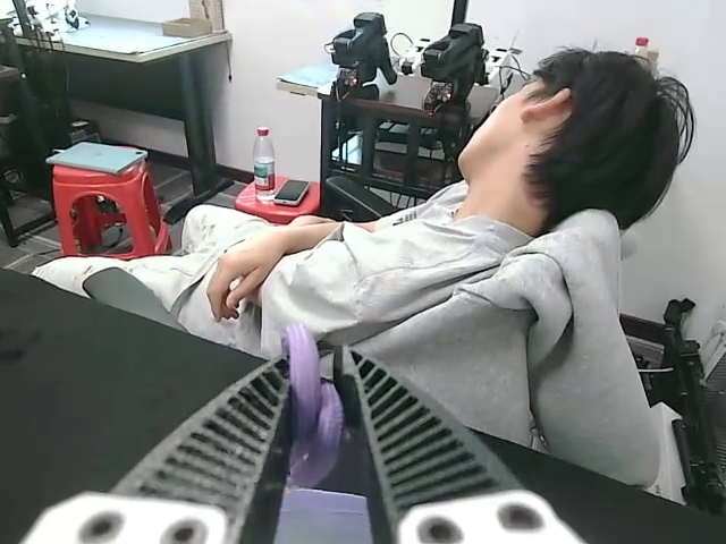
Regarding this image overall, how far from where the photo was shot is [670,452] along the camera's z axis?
104.1 centimetres

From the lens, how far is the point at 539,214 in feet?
2.05

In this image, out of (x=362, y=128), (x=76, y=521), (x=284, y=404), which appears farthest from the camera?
(x=362, y=128)

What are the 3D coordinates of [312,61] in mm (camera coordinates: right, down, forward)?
(-186, -883, 2208)

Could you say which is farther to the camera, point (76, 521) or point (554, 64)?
point (554, 64)

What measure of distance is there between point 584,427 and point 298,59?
6.723 feet

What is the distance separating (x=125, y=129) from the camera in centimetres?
269.2

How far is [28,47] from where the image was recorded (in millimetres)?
2058

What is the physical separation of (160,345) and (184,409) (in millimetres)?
102

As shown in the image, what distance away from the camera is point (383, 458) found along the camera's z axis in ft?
0.30

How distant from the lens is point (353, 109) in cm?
158.3

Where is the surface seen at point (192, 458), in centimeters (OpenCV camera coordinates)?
(-2.8, 3.3, 9.0)

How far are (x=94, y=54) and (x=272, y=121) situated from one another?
761mm

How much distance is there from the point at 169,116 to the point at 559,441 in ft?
7.73

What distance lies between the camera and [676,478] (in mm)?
993

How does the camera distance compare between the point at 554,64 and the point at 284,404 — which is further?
the point at 554,64

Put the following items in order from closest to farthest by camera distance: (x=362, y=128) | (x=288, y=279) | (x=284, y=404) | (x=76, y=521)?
1. (x=76, y=521)
2. (x=284, y=404)
3. (x=288, y=279)
4. (x=362, y=128)

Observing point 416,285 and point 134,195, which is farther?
point 134,195

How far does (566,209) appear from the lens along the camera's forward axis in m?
0.62

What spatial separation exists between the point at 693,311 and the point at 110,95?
2547 millimetres

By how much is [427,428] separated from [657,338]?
185.2cm

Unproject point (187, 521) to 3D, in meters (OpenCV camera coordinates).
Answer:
(-0.024, 0.036, 0.072)

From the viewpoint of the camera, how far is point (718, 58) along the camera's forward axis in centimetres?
137.8
